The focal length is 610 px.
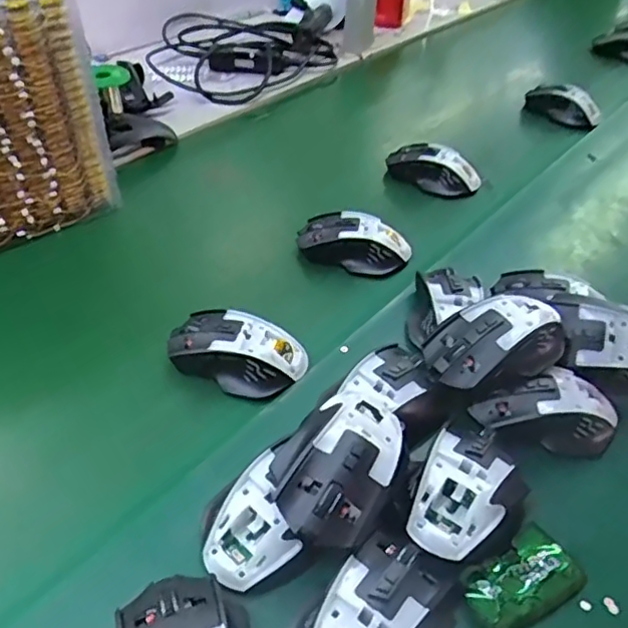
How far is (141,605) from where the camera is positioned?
1.145 ft

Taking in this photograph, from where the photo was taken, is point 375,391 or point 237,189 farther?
point 237,189

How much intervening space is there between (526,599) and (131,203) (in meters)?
0.869

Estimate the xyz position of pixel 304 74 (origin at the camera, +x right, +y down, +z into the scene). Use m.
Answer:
(-0.016, -0.408, 1.043)

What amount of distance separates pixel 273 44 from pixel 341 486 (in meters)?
0.873

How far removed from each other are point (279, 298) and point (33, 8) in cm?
67.8

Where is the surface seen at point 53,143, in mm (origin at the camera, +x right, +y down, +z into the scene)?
(-263, -172, 618)

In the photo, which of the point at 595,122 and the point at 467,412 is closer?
the point at 467,412

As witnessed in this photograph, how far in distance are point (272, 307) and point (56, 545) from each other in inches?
29.95

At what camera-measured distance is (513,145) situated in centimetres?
108.8

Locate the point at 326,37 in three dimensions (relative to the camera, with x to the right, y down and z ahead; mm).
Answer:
(25, -542, 1201)

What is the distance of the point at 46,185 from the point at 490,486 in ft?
1.698

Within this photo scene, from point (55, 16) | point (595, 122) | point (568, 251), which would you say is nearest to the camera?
point (55, 16)

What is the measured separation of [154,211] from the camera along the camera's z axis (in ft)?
3.476

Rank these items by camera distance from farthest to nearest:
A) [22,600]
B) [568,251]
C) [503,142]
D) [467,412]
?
[503,142] → [568,251] → [467,412] → [22,600]

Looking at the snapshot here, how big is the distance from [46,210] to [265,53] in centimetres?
53.3

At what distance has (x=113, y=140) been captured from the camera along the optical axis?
2.558 ft

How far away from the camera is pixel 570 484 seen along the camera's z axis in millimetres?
469

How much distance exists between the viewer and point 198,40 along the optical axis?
1.079 metres

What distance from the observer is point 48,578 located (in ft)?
1.329

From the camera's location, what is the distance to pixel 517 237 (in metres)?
0.761

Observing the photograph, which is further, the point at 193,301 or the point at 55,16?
the point at 193,301

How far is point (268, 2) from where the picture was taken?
1.292 meters
